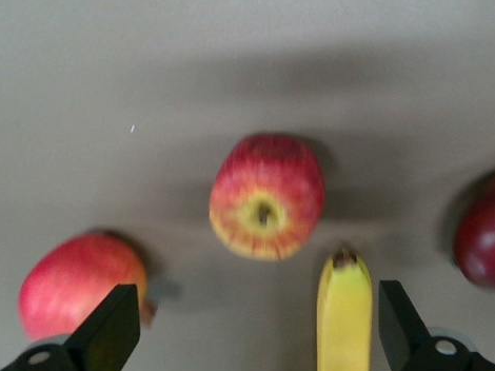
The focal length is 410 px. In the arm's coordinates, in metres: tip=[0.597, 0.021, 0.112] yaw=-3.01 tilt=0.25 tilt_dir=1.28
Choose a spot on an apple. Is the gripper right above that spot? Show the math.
Apple: pixel (265, 210)
Where the gripper would land: (279, 215)
Offset right in the image ≈ -0.008 m
Offset up in the image ≈ 0.003 m
Image right, in the arm's axes = (cos(yaw), sin(yaw)) = (cos(-3.01), sin(-3.01)) = (-0.991, -0.131)
Image up, in the arm's axes = (-sin(yaw), cos(yaw)) = (0.131, -0.991)
Move = offset right × image right + offset up × image up = -0.008 × (-0.991, -0.131) + 0.003 × (0.131, -0.991) = (0.008, -0.002) m
New position = tip + move = (0.597, 0.021) + (0.008, -0.002) = (0.605, 0.019) m
Length of the move = √(0.008² + (-0.002)²) = 0.008 m
Lined up (within 0.02 m)? 0.008 < 0.02, so yes
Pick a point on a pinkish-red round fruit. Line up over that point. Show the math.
Pinkish-red round fruit: pixel (77, 286)
Where the gripper would land: (279, 215)
Offset right in the image ≈ -0.131 m
Offset up in the image ≈ -0.056 m
Image right, in the arm's axes = (cos(yaw), sin(yaw)) = (cos(-3.01), sin(-3.01)) = (-0.991, -0.131)
Image up, in the arm's axes = (-sin(yaw), cos(yaw)) = (0.131, -0.991)
Move = offset right × image right + offset up × image up = -0.131 × (-0.991, -0.131) + (-0.056) × (0.131, -0.991) = (0.122, 0.073) m
New position = tip + move = (0.597, 0.021) + (0.122, 0.073) = (0.719, 0.094) m
Length of the move = √(0.122² + 0.073²) = 0.142 m
Lined up to begin with (within 0.02 m)? 0.142 ≥ 0.02, so no
